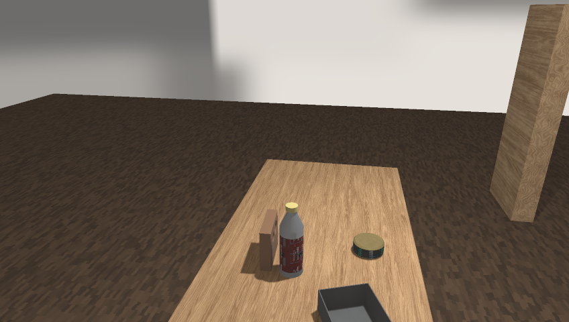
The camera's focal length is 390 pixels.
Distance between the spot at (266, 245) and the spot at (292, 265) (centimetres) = 8
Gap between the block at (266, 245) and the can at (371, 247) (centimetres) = 21
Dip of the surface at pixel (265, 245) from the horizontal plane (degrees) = 90
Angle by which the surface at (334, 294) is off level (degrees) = 90
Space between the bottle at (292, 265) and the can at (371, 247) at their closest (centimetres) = 16
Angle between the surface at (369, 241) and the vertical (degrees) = 90
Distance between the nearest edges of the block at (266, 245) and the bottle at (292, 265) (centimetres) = 2
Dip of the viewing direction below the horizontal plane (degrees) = 22
